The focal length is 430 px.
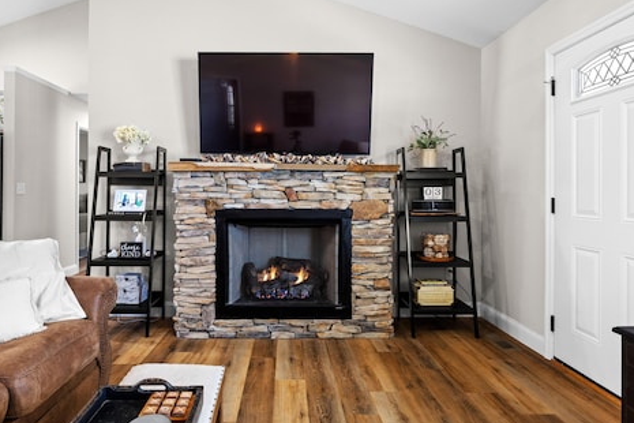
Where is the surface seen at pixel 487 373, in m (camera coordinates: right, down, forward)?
(1.05, 1.00, 2.76)

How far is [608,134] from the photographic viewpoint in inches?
98.3

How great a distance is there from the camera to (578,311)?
9.15 ft

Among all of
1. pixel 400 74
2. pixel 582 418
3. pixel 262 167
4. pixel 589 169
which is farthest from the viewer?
pixel 400 74

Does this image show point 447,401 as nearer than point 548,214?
Yes

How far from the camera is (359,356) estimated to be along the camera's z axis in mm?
2990

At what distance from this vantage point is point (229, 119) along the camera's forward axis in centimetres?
345

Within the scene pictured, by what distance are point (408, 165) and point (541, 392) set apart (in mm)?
1959

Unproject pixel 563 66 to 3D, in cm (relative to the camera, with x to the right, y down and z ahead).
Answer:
(159, -95, 287)

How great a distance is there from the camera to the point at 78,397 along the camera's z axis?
1893mm

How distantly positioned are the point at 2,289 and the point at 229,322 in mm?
1732

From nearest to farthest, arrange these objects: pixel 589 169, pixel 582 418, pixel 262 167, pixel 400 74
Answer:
pixel 582 418 < pixel 589 169 < pixel 262 167 < pixel 400 74

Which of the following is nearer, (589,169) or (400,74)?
(589,169)

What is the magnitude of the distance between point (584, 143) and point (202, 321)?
2858 mm

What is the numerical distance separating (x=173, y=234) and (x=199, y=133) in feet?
3.01

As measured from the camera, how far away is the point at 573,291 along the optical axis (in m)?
2.84

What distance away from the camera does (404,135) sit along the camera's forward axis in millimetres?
3840

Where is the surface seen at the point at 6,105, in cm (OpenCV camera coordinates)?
(-313, -106, 407)

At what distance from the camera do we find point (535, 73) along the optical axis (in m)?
3.14

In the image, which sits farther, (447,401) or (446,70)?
(446,70)

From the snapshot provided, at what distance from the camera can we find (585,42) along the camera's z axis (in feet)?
8.73

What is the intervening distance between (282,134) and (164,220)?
1.24m

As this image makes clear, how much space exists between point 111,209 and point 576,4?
371 centimetres
